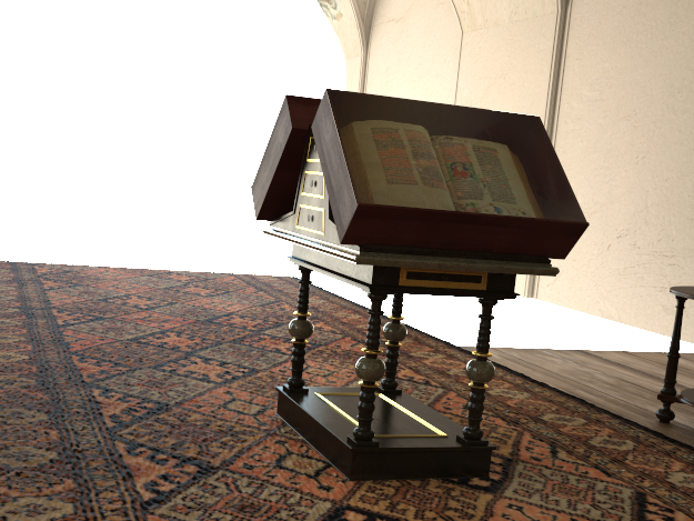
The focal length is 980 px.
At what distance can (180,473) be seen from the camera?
15.8ft

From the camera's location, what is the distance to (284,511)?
14.5ft

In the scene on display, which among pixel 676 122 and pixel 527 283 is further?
pixel 527 283

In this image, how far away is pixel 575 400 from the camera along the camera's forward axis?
7.44 metres

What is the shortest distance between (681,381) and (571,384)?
131 cm

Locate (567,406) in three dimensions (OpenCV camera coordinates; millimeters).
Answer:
(1633, 1075, 7213)

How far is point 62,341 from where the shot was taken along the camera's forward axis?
7.88 metres

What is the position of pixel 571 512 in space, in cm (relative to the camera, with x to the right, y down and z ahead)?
(110, 123, 476)

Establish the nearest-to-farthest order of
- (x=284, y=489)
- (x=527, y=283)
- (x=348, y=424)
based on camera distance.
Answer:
(x=284, y=489), (x=348, y=424), (x=527, y=283)

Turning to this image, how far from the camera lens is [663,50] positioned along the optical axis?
12.3 m

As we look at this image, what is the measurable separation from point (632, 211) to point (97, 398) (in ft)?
27.7

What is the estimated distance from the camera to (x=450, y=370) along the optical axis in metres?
8.18

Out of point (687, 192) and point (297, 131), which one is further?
point (687, 192)

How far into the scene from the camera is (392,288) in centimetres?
486

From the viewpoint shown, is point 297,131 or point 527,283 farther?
point 527,283

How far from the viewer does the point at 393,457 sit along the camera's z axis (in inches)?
197

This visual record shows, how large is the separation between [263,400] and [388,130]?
2344 mm

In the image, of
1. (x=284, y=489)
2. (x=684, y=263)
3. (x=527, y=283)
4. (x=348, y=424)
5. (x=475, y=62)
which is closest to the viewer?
(x=284, y=489)

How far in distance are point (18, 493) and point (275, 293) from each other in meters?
7.86

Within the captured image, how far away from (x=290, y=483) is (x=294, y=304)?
21.5 ft

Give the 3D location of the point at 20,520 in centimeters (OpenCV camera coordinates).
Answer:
(-134, 107, 402)

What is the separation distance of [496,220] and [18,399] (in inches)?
124

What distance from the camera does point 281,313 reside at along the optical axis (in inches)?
414
